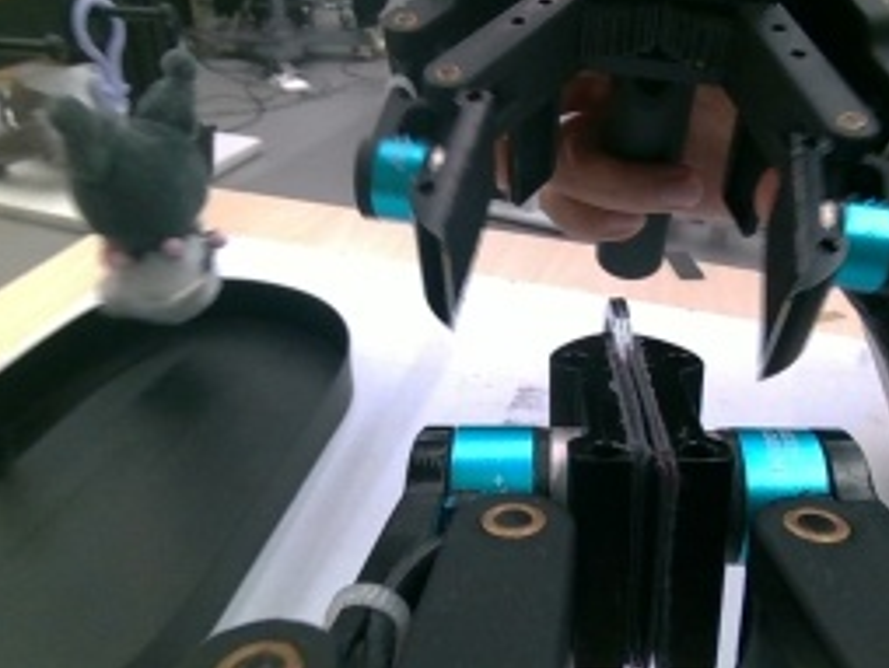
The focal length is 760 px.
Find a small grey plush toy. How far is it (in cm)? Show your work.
Location: (131, 155)
Edges: (129, 118), (186, 316)
Span in the image = √((186 - 129)² + (316 - 118)²) = 206 px
Actual span ≈ 10.0 cm
Depth = focal length × actual span / span in the image = 760 × 10.0 / 206 = 36.9 cm
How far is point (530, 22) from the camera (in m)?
0.162
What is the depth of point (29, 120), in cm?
201.7
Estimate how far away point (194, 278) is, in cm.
39.6
